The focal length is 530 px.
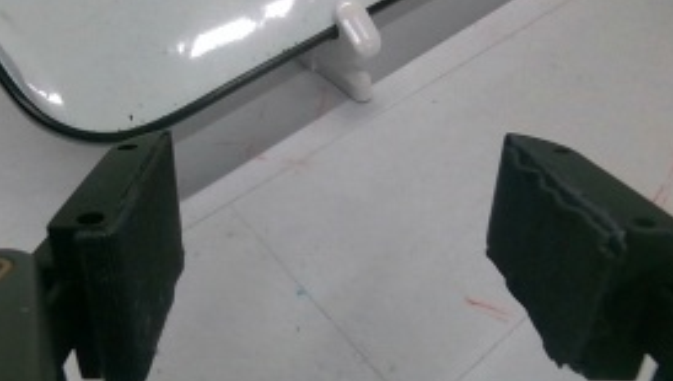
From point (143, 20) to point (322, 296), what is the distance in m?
0.10

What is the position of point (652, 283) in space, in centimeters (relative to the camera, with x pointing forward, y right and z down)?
(7.9, 4.6, 1.4)

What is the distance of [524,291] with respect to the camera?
0.10 meters

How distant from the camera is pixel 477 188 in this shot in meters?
0.19

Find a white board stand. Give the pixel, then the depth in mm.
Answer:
[354, 43], 194 mm

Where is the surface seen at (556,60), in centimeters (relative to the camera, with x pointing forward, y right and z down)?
(23.9, 9.4, -5.6)

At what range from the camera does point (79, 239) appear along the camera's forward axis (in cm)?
7.2

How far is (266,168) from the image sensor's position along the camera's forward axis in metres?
0.19

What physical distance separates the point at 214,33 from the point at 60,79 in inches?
2.00

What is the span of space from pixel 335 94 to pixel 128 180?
0.14 meters

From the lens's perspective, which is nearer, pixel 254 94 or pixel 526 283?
pixel 526 283

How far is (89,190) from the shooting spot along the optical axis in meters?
0.08

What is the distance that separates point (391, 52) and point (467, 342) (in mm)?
133

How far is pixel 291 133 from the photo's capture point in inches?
8.03

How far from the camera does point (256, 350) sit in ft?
0.49

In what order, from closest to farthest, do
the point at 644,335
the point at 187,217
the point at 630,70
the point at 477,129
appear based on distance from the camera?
the point at 644,335, the point at 187,217, the point at 477,129, the point at 630,70

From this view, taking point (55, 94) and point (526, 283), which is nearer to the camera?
point (526, 283)

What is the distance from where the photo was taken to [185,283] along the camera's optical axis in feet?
0.53
